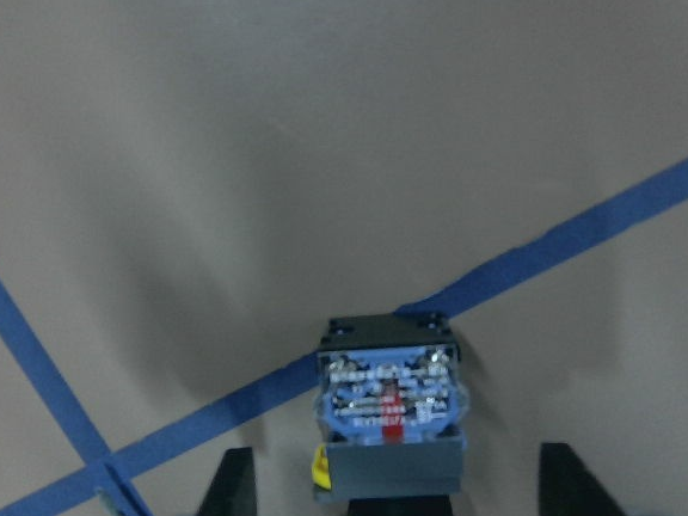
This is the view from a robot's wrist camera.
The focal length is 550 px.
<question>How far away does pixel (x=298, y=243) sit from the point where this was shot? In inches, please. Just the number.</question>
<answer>6.3</answer>
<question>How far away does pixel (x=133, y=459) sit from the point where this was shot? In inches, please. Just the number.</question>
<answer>6.9</answer>
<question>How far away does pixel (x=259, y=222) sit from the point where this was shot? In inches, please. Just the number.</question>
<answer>6.3</answer>
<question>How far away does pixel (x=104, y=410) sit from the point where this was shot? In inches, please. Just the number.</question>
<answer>6.8</answer>
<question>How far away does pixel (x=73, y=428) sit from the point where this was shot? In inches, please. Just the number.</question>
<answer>6.9</answer>
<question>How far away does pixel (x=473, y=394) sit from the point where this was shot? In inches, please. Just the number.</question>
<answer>6.5</answer>
